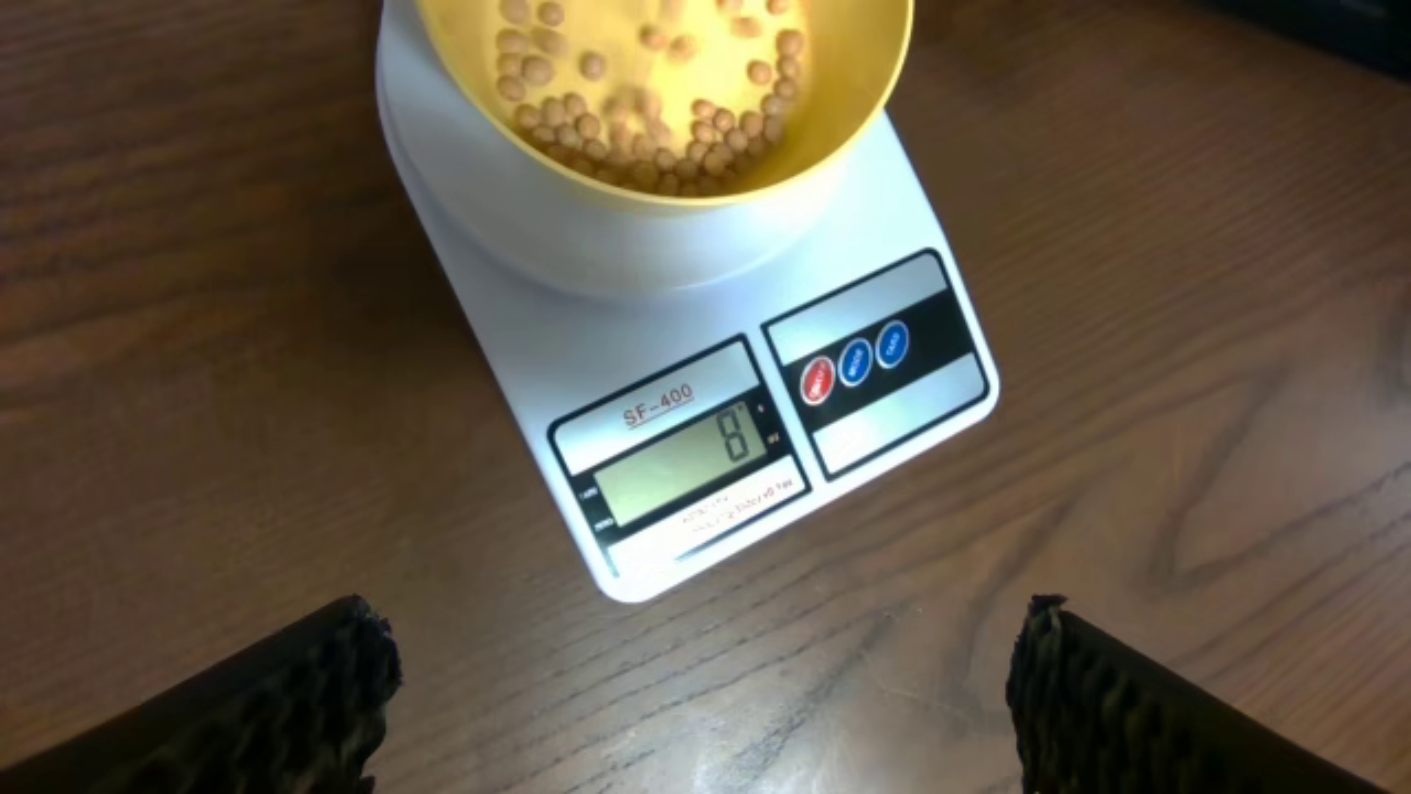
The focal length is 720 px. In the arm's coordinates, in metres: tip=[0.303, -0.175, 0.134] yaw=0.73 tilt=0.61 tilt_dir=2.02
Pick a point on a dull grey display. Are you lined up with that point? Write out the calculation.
Dull grey display: pixel (686, 468)
Where the gripper would land if it went straight down: (626, 560)
Error right in the picture: about 0.018 m
Error up in the picture: about 0.027 m
Picture right, in the arm's axes = (cos(yaw), sin(yaw)) = (cos(0.73), sin(0.73)) = (0.745, 0.667)
Picture up, in the arm's axes = (-sin(yaw), cos(yaw)) = (-0.667, 0.745)
Move = error right * picture right + error up * picture up = 0.018 * (0.745, 0.667) + 0.027 * (-0.667, 0.745) = (-0.005, 0.032) m
Goal = tip + move = (0.303, -0.175) + (-0.005, 0.032) = (0.298, -0.143) m
Distance to move = sqrt((-0.005)^2 + 0.032^2) = 0.032 m
Lined up (within 0.02 m)? 0.032 >= 0.02, so no
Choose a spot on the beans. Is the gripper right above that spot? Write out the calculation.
Beans: pixel (640, 111)
Where the gripper would land if it went straight down: (626, 560)
Error right in the picture: about -0.003 m
Error up in the picture: about 0.126 m
Picture right, in the arm's axes = (cos(yaw), sin(yaw)) = (cos(0.73), sin(0.73)) = (0.745, 0.667)
Picture up, in the arm's axes = (-sin(yaw), cos(yaw)) = (-0.667, 0.745)
Move = error right * picture right + error up * picture up = -0.003 * (0.745, 0.667) + 0.126 * (-0.667, 0.745) = (-0.086, 0.092) m
Goal = tip + move = (0.303, -0.175) + (-0.086, 0.092) = (0.217, -0.083) m
Distance to move = sqrt((-0.086)^2 + 0.092^2) = 0.126 m
Lined up (within 0.02 m)? 0.126 >= 0.02, so no
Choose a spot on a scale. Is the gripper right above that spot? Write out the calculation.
Scale: pixel (530, 351)
Where the gripper would land if it went straight down: (626, 560)
Error right in the picture: about -0.030 m
Error up in the picture: about 0.061 m
Picture right, in the arm's axes = (cos(yaw), sin(yaw)) = (cos(0.73), sin(0.73)) = (0.745, 0.667)
Picture up, in the arm's axes = (-sin(yaw), cos(yaw)) = (-0.667, 0.745)
Move = error right * picture right + error up * picture up = -0.030 * (0.745, 0.667) + 0.061 * (-0.667, 0.745) = (-0.063, 0.025) m
Goal = tip + move = (0.303, -0.175) + (-0.063, 0.025) = (0.240, -0.150) m
Distance to move = sqrt((-0.063)^2 + 0.025^2) = 0.068 m
Lined up (within 0.02 m)? 0.068 >= 0.02, so no
